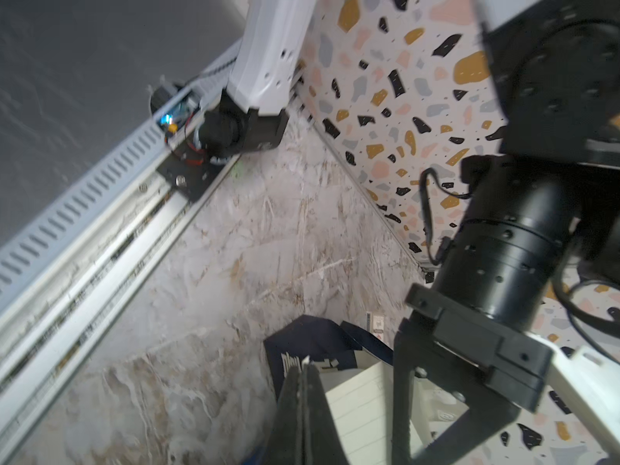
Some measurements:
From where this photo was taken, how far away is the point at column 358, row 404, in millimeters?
195 millimeters

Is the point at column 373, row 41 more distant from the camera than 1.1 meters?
no

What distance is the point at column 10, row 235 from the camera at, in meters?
0.267 meters

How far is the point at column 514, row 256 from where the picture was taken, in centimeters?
16.1 centimeters

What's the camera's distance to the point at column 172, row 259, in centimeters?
37.3 centimeters

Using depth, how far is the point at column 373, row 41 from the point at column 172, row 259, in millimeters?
530 millimeters

